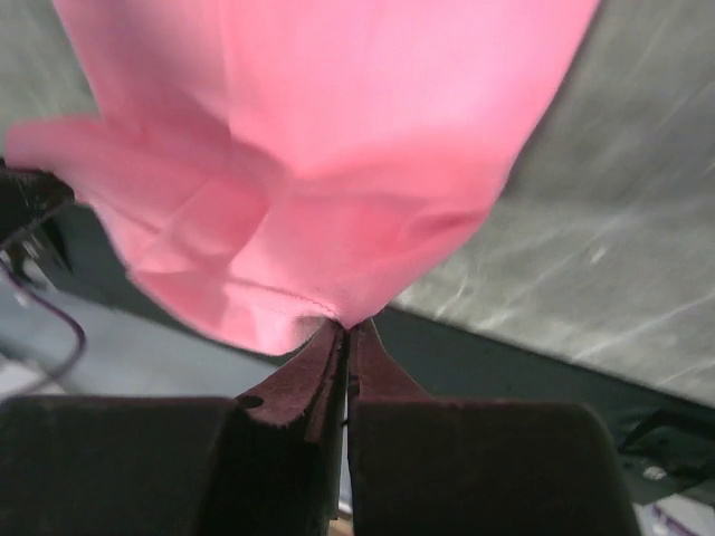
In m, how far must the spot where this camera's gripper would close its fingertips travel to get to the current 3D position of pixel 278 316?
0.03

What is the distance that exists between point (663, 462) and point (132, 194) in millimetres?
321

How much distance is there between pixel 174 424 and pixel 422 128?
5.80 inches

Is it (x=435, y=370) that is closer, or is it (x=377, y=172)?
(x=377, y=172)

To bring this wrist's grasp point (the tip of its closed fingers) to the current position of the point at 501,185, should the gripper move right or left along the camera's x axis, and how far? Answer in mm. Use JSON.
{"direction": "right", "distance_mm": 57}

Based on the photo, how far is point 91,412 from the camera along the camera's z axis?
0.109 feet

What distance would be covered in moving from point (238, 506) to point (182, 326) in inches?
13.86

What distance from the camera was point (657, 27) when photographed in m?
0.12

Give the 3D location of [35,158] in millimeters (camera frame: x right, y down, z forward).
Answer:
(-134, -44, 176)

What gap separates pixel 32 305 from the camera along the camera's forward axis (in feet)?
1.50

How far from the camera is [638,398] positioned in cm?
23.2

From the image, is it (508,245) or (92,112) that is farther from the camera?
(92,112)

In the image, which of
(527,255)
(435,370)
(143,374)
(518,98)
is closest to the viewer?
(518,98)

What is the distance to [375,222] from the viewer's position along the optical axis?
18.3cm

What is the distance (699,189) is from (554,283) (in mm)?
67

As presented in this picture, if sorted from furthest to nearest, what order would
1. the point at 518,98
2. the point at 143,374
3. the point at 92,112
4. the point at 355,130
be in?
the point at 143,374 → the point at 92,112 → the point at 355,130 → the point at 518,98

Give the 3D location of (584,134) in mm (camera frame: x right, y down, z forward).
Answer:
(74, -45, 148)

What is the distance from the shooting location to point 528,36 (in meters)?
0.13

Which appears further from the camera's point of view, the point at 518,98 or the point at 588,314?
the point at 588,314

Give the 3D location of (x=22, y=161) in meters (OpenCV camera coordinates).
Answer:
(-0.139, -0.042, 0.175)

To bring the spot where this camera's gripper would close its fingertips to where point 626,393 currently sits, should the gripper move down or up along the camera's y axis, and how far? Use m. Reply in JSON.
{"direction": "down", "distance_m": 0.050}

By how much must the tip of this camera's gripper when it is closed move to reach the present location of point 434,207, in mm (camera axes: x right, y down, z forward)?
(32, -42, 26)

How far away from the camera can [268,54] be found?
0.538ft

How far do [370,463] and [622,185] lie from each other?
16.0 cm

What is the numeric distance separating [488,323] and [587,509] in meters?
0.21

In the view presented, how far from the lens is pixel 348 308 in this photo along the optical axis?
13.7 cm

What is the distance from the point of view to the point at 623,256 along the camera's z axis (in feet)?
0.58
